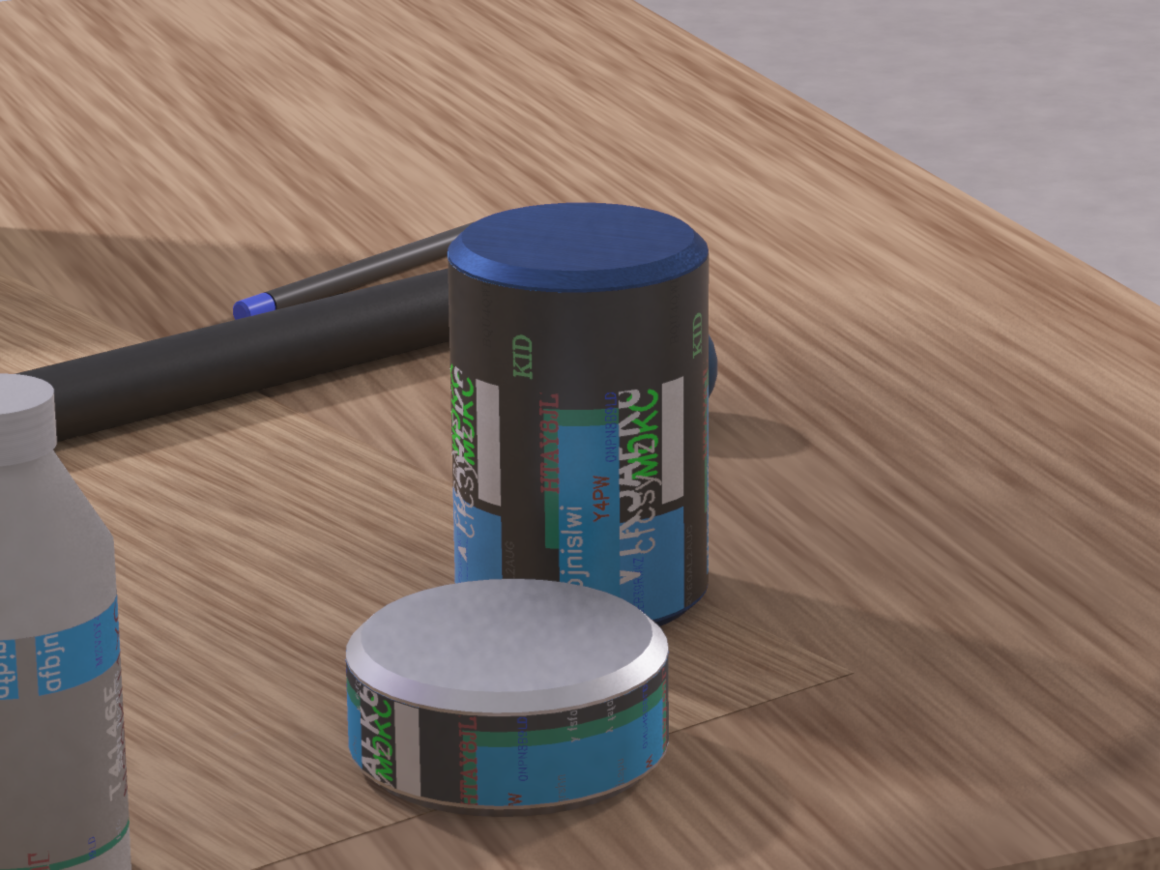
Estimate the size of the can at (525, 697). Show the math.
Physical size ≈ 8.4 cm
Endpoints: (347, 697), (668, 697)
Size in pixels = 668 − 347 = 321 px
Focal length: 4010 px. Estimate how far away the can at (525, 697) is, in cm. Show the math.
Distance = focal length × physical size / size in pixels = 4010 × 8.4 / 321 = 104.9 cm
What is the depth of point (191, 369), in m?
1.314
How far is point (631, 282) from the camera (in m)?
1.105
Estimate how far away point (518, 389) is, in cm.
111.6
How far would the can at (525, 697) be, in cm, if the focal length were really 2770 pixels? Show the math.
Distance = focal length × physical size / size in pixels = 2770 × 8.4 / 321 = 72.5 cm
